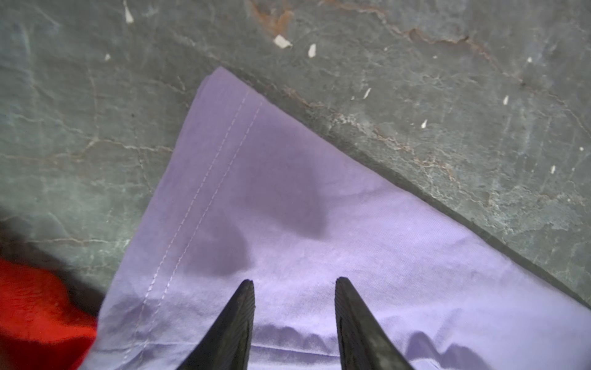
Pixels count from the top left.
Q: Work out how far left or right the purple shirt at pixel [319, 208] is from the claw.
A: Right by 0.5 in
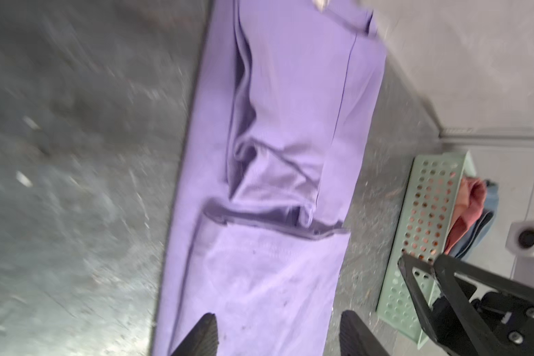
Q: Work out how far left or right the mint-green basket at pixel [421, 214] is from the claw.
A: Right by 10.6 in
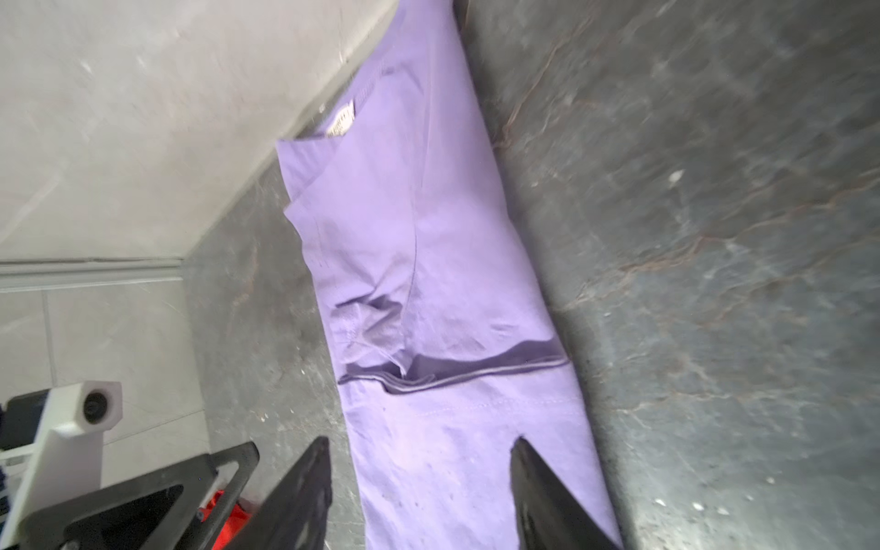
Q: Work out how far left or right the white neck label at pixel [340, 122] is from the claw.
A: Left by 2.5 in
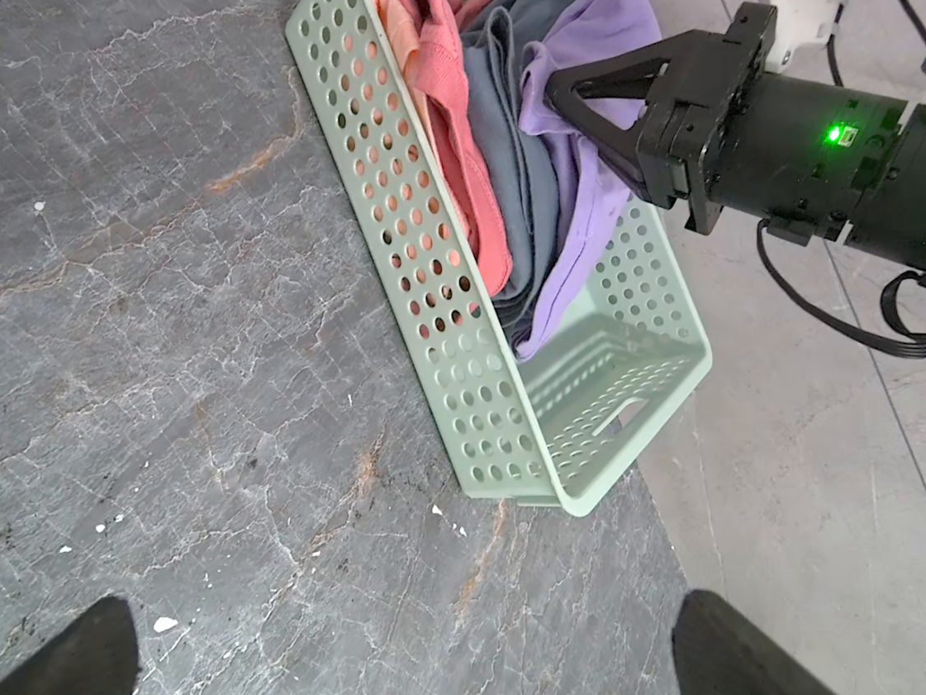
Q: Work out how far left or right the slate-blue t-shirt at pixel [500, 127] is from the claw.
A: Right by 2.1 in
